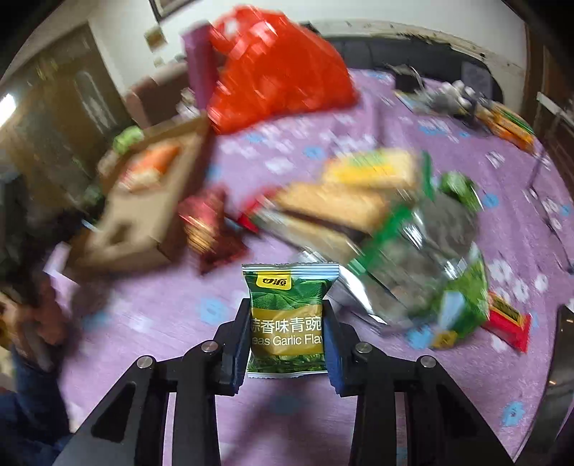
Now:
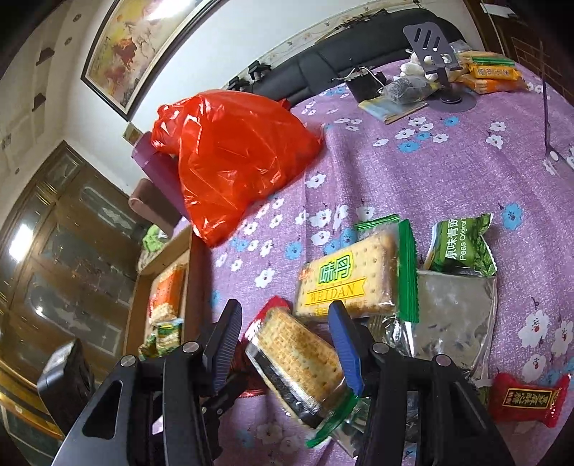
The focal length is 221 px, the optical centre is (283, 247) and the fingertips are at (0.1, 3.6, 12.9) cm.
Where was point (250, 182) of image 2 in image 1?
[285, 97]
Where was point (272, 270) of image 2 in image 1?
[288, 161]
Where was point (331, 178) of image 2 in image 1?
[359, 121]
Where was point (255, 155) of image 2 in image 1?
[302, 79]
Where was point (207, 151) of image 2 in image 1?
[264, 56]
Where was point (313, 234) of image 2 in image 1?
[334, 147]
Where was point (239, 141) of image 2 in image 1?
[294, 63]
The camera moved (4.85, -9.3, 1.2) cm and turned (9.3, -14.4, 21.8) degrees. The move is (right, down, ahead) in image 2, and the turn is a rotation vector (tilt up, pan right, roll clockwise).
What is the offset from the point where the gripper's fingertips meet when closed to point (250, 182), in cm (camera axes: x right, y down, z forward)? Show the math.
In image 1: (285, 97)
Lens distortion: too large to triangulate
Estimated depth ~ 30.5 cm
Right of the camera ~ -4.8 cm
Down from the camera ~ -9.3 cm
Offset = (right, down, depth) - fingertips = (-4.8, -9.3, 30.5) - (0.1, 3.6, 12.9) = (-4.9, -12.9, 17.6) cm
Between the fingers? no
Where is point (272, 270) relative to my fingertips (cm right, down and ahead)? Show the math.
In image 1: (288, 161)
Lens distortion: too large to triangulate
Estimated depth ~ 24.0 cm
Right of the camera = (x - centre x) * depth / focal length = (272 - 283) * 24.0 / 221 = -1.2 cm
Down from the camera = (y - centre y) * depth / focal length = (270 - 247) * 24.0 / 221 = 2.5 cm
Offset = (right, down, depth) - fingertips = (-1.2, 2.5, 24.0) - (0.1, 3.6, 12.9) = (-1.3, -1.1, 11.1) cm
Between the fingers? no
